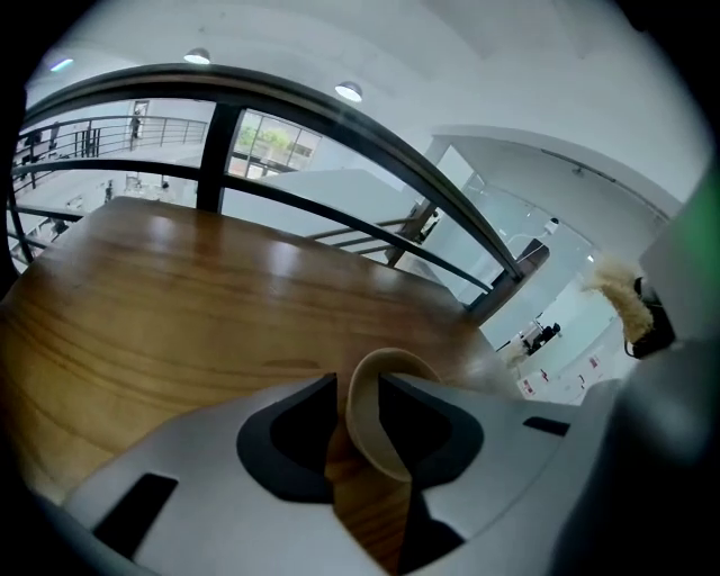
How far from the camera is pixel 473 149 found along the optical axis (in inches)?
80.02

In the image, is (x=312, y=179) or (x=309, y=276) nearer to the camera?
(x=309, y=276)

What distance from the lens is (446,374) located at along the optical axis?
0.254 meters

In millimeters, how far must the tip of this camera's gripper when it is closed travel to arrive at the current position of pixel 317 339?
97

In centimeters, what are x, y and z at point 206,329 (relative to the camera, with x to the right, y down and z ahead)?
(-14.8, 4.0, 13.1)

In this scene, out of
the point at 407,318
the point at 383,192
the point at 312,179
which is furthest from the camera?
the point at 383,192

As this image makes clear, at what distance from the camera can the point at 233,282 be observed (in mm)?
183

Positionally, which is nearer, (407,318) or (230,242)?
(230,242)

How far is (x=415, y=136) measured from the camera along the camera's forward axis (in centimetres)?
250.2

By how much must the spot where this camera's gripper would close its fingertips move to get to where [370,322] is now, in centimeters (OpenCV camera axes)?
(1.2, -0.1, 14.6)

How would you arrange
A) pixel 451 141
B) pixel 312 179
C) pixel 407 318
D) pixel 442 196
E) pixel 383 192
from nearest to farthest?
pixel 407 318 < pixel 442 196 < pixel 312 179 < pixel 383 192 < pixel 451 141

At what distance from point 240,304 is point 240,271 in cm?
5.6

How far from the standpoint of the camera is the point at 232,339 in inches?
5.51

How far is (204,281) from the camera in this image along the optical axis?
161mm

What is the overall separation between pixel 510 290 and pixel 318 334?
1.379 metres

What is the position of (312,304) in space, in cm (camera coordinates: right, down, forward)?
(-6.1, 2.2, 22.3)

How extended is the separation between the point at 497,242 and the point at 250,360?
0.920m

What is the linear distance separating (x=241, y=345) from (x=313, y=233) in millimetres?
1955

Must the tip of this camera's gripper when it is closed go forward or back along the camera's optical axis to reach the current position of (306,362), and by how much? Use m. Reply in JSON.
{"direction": "forward", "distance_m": 0.053}

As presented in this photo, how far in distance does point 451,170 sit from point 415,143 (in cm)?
96.9

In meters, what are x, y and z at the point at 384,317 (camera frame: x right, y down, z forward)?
(0.045, 0.050, 0.280)

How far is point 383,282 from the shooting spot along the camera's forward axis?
1.212ft

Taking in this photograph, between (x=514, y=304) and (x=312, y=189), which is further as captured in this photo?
(x=514, y=304)

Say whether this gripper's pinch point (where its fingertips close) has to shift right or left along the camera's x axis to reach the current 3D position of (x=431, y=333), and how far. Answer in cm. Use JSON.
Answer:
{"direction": "right", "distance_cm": 14.3}

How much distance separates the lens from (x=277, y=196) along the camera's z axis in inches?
13.82

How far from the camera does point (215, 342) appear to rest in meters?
0.129

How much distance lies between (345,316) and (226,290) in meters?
0.158
